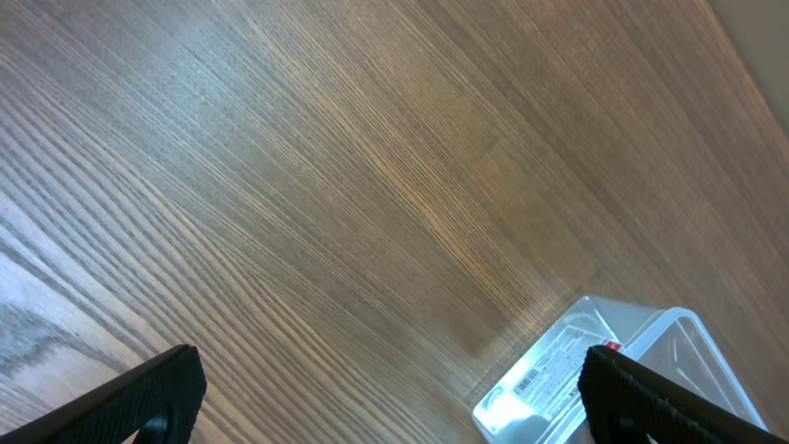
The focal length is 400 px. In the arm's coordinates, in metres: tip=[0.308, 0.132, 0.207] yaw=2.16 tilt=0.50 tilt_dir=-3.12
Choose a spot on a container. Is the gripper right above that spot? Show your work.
Container: at (530, 408)
Where the gripper would land: (312, 255)
Offset right in the image ~ 0.157 m
Offset up in the image ~ -0.114 m
Image right, in the arm's axes = (cos(yaw), sin(yaw)) = (cos(2.16), sin(2.16)) = (-0.556, 0.831)
Image up, in the arm's axes = (-sin(yaw), cos(yaw)) = (-0.831, -0.556)
Move = offset right * image right + offset up * image up = 0.157 * (-0.556, 0.831) + (-0.114) * (-0.831, -0.556) = (0.007, 0.194) m
Target = tip + move = (0.308, 0.132) + (0.007, 0.194) = (0.315, 0.326) m
Length of the move = sqrt(0.007**2 + 0.194**2) = 0.194 m
Lined up (within 0.02 m)? 0.194 >= 0.02, so no
